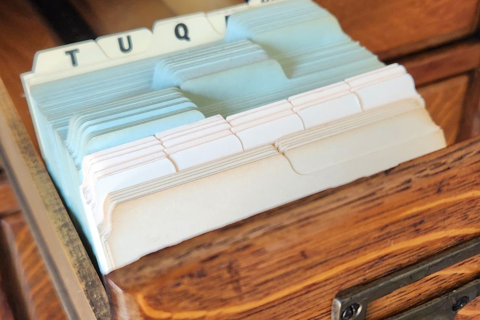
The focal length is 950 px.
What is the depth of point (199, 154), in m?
0.33
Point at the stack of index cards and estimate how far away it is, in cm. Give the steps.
Location: (214, 121)
Opposite edges: (41, 149), (413, 87)
Size in the image = sqrt((413 - 41)^2 + (149 - 87)^2) = 377 px
True size: about 14.1 cm
Depth = focal length * true size / size in the image = 950 * 14.1 / 377 = 35.5 cm
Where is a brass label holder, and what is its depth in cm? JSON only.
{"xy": [432, 312], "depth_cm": 33.6}
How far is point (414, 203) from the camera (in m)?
0.30
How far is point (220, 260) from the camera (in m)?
0.28
